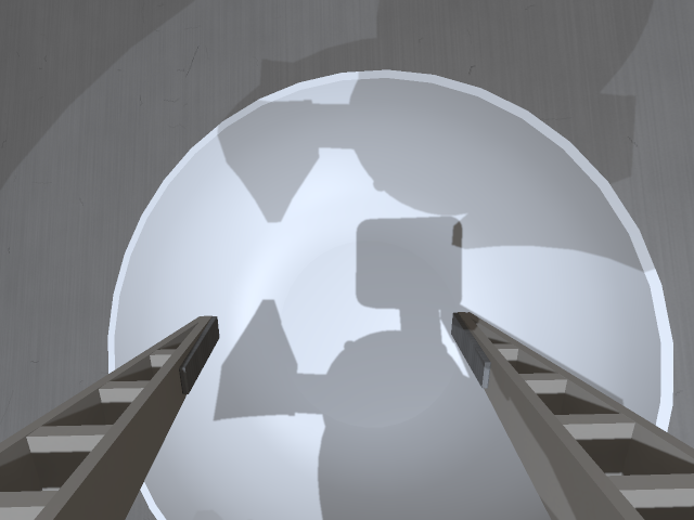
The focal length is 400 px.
please estimate depth for the bowl at (368, 294)
(Unit: millimeters)
~173mm
Tell me the distance between the camera and point (684, 363). (Unit: millimeters)
~147mm
Distance from camera: which is greater, point (545, 194) or point (320, 352)?
point (320, 352)
distance from camera to point (36, 54)? (Unit: millimeters)
~239mm
How far does the camera sit from point (280, 186)? (Unit: millimeters)
~175mm
depth from camera for point (631, 134)
(Unit: millimeters)
~159mm
